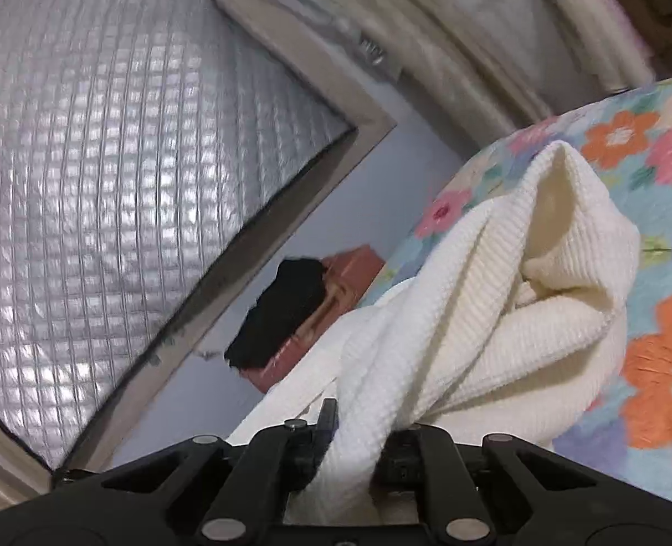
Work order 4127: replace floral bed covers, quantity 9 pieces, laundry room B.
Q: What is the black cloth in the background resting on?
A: The black cloth is resting on a reddish, box-like object.
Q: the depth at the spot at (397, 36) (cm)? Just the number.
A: 117.1
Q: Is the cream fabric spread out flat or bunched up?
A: The cream fabric is bunched up in loose folds.
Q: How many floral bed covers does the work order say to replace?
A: The work order says to replace 9 pieces.
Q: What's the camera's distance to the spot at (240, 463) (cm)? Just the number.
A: 7.7
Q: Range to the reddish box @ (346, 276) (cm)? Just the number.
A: 99.4
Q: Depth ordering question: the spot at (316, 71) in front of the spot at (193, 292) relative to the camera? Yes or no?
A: no
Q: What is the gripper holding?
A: A cream ribbed cloth
